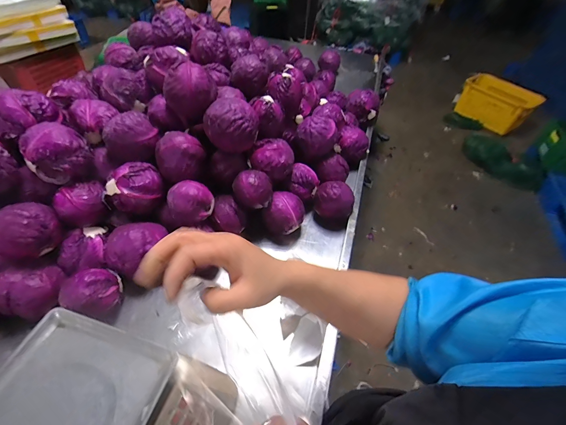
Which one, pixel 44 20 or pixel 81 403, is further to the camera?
pixel 44 20

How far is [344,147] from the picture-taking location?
2.866 feet

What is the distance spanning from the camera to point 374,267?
4.851ft

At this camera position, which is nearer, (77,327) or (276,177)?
(77,327)

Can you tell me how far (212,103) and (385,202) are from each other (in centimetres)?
153.5

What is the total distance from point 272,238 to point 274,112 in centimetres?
32.1

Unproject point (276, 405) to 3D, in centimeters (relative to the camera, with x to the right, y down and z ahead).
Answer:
(-1.2, 32.4, 46.5)

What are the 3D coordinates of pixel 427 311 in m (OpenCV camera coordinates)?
(0.148, 0.101, 0.283)

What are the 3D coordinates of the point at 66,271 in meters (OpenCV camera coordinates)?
(-0.444, 0.121, 0.566)

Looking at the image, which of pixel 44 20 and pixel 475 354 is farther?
pixel 44 20

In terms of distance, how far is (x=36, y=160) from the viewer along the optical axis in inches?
20.97

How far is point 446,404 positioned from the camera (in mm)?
216

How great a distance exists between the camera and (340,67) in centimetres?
141.9

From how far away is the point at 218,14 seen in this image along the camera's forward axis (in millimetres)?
1392

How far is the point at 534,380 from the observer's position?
18.2 cm

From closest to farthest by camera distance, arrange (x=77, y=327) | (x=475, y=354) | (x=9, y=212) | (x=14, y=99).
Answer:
(x=475, y=354)
(x=77, y=327)
(x=9, y=212)
(x=14, y=99)

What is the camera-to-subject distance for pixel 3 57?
171.8cm

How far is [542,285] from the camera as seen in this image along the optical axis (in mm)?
245

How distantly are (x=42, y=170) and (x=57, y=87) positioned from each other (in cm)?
25.3

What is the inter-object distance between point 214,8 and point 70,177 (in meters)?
1.298

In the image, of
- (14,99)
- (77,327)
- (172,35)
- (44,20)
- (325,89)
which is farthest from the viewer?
(44,20)

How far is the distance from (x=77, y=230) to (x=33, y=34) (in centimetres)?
208.1

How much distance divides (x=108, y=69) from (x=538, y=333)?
0.976 m
